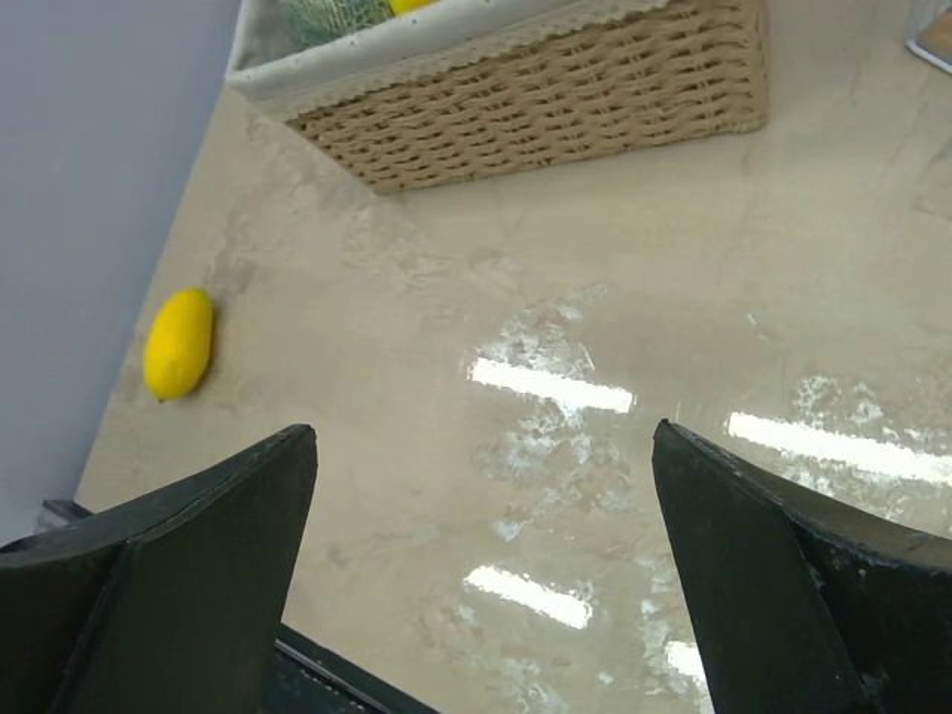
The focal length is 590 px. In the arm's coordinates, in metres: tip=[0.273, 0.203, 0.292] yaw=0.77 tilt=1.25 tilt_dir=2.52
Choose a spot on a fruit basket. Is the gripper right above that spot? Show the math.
Fruit basket: pixel (461, 89)
Where the gripper would land: (682, 515)
Gap right in the picture ≈ -0.096 m
Gap up in the picture ≈ 0.281 m
Picture right, in the arm's axes = (cos(yaw), sin(yaw)) = (cos(0.77), sin(0.77)) = (0.718, 0.696)
Picture up, in the arm's axes = (-sin(yaw), cos(yaw)) = (-0.696, 0.718)
Move = gap right · picture right + gap up · picture up = -0.096 · (0.718, 0.696) + 0.281 · (-0.696, 0.718) = (-0.265, 0.135) m
New position = tip + move = (0.273, 0.203) + (-0.265, 0.135) = (0.008, 0.338) m
Distance to move = √((-0.265)² + 0.135²) = 0.297 m
Lined up (within 0.02 m)? 0.297 ≥ 0.02, so no
